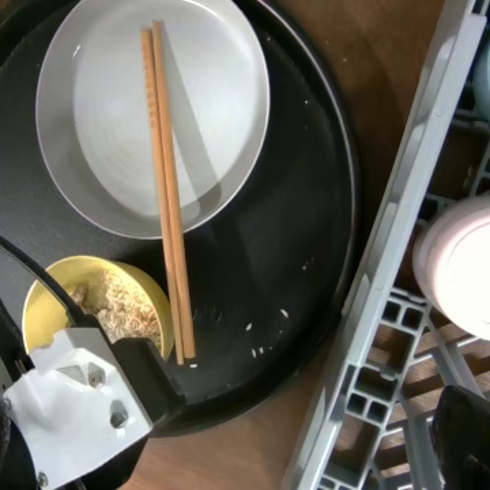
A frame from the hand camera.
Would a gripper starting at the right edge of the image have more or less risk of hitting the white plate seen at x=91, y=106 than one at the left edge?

less

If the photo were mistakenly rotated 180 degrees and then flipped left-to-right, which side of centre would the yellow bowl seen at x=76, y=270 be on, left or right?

left

